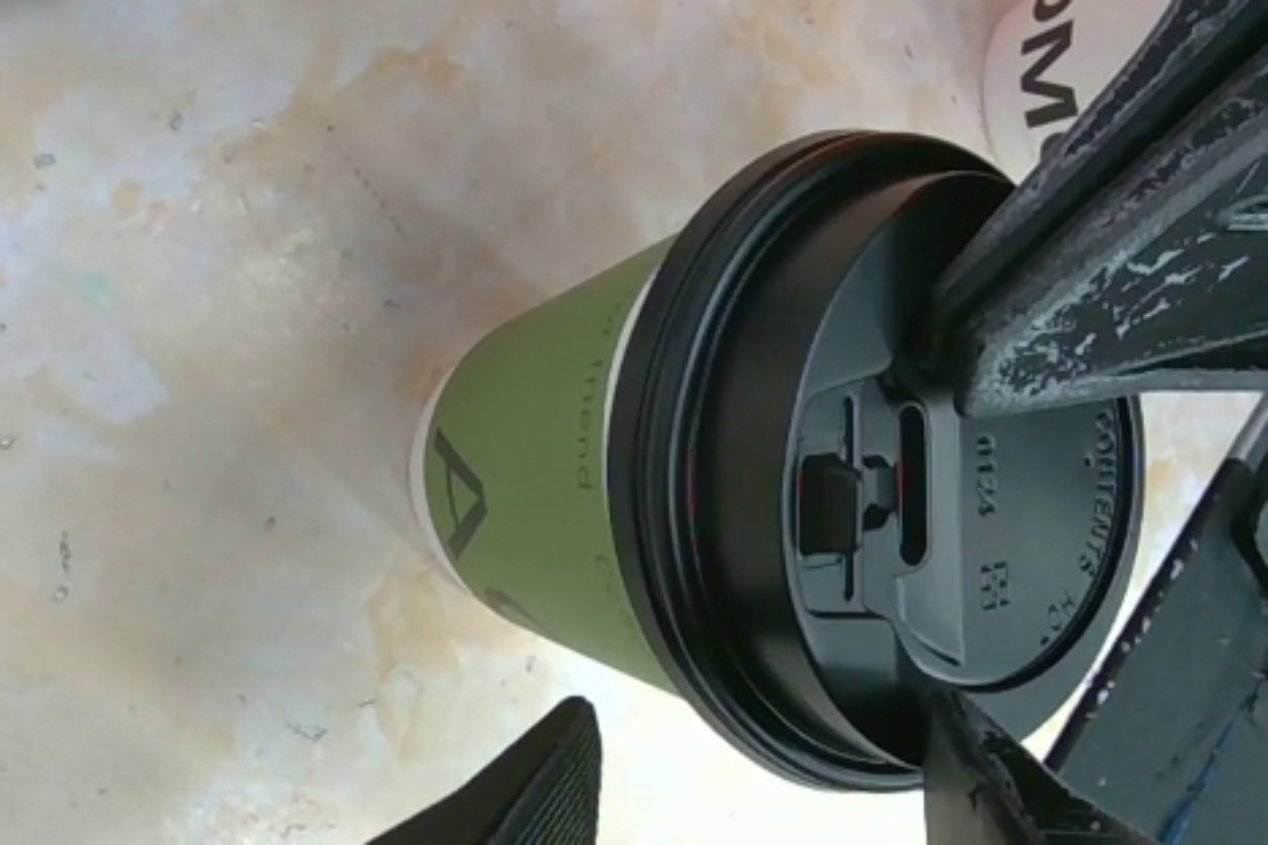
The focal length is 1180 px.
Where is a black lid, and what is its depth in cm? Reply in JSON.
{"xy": [871, 543], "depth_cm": 13.9}
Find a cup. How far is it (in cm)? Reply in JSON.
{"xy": [1071, 36], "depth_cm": 29.2}
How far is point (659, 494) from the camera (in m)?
0.134
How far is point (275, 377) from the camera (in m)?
0.215
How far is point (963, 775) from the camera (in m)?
0.115
